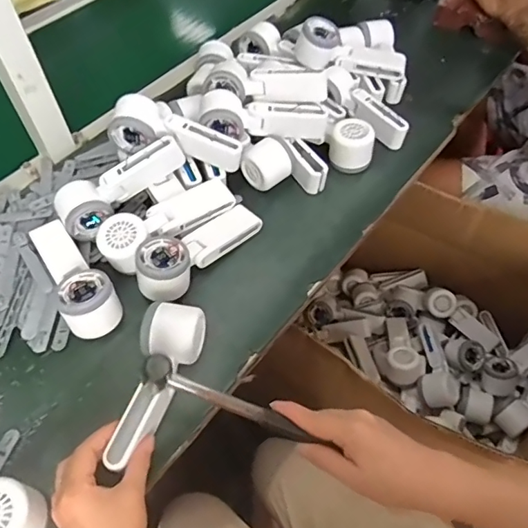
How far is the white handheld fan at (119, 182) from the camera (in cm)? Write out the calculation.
Endpoints: (65, 228), (172, 136)
True size ≈ 17.2 cm
Apparent size = √((172 − 65)² + (228 − 136)²) = 141 px
Focal length ≈ 490 px
Depth = focal length × true size ÷ apparent size = 490 × 17.2 ÷ 141 = 59.8 cm
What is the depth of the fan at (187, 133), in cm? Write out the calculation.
Endpoints: (111, 118), (240, 160)
True size ≈ 17.1 cm
Apparent size = √((240 − 111)² + (160 − 118)²) = 136 px
Depth = focal length × true size ÷ apparent size = 490 × 17.1 ÷ 136 = 61.6 cm
